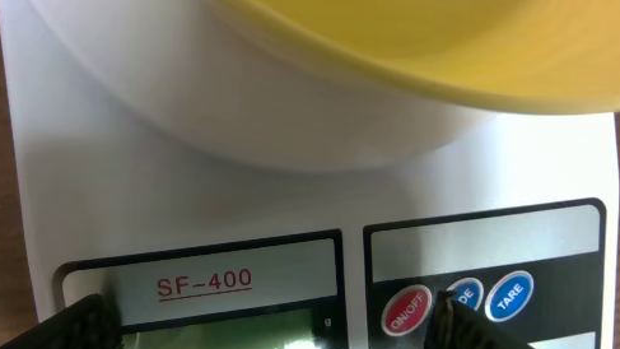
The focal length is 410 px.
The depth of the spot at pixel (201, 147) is 8.9cm.
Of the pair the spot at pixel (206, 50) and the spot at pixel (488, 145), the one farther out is the spot at pixel (488, 145).
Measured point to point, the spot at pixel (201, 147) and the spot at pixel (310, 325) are 5.2cm apart.
